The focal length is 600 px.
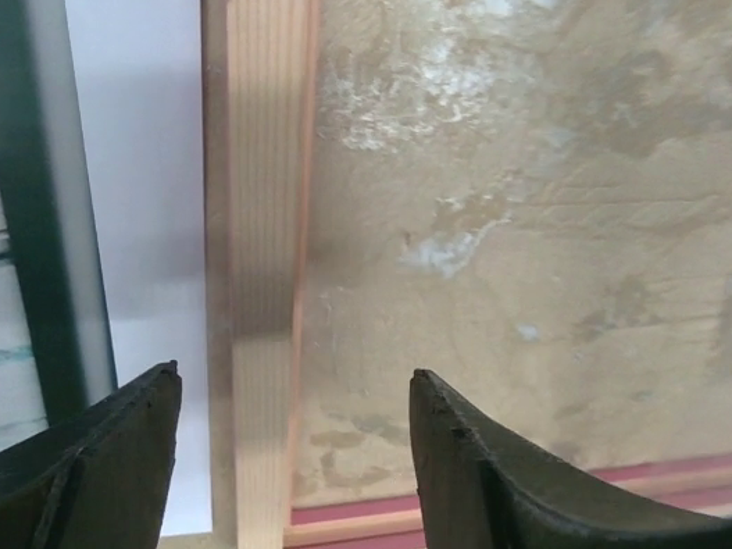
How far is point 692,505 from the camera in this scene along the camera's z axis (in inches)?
11.22

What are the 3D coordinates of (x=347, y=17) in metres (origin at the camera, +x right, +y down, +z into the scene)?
(-0.004, -0.057, 0.132)

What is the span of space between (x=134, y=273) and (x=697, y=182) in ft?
0.539

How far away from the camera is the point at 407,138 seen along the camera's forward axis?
5.97 inches

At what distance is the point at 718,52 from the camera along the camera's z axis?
16.0cm

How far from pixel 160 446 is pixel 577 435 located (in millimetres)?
173

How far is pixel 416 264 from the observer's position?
17.4cm

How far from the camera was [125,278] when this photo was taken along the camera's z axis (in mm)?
153

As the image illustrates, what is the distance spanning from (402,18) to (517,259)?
80 mm

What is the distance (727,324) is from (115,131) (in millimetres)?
214

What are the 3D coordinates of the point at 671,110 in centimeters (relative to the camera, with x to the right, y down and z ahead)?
(8.2, -4.4, 16.6)

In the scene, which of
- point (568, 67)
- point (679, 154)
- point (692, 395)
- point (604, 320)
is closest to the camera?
point (568, 67)

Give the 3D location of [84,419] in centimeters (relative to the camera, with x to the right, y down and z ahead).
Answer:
(-4.9, 2.5, 10.1)

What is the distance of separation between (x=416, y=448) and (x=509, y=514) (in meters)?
0.069

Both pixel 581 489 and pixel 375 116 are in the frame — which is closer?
pixel 581 489

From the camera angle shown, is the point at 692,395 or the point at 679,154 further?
the point at 692,395

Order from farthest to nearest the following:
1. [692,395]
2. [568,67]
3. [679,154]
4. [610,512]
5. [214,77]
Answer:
[692,395] > [679,154] > [568,67] > [214,77] > [610,512]

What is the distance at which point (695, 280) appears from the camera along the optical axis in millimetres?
206

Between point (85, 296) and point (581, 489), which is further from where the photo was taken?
point (85, 296)

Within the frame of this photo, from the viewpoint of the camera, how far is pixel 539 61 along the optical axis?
0.489 feet

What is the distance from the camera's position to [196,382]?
0.178 meters

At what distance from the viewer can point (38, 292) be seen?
0.147m

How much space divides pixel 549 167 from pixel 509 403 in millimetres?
92
